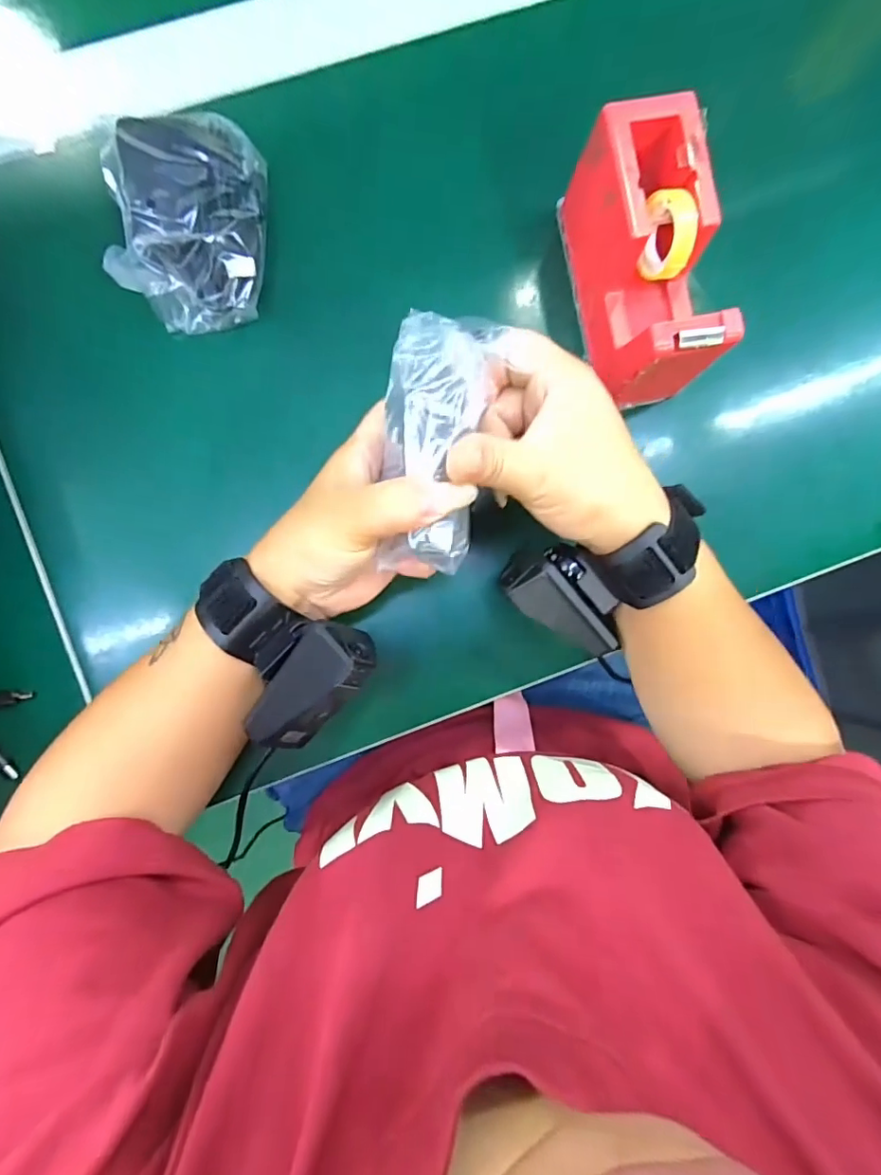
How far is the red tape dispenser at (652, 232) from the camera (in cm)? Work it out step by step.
Edges: (617, 101), (675, 396)
Real size ≈ 16.4 cm
Size in pixels = √((675 - 617)² + (396 - 101)²) = 301 px
Focal length ≈ 550 px
Distance = focal length × real size / size in pixels = 550 × 16.4 / 301 = 30.0 cm
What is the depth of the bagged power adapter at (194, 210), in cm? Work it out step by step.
Edges: (184, 112), (183, 335)
Real size ≈ 12.8 cm
Size in pixels = √((184 - 183)² + (335 - 112)²) = 223 px
Distance = focal length × real size / size in pixels = 550 × 12.8 / 223 = 31.6 cm
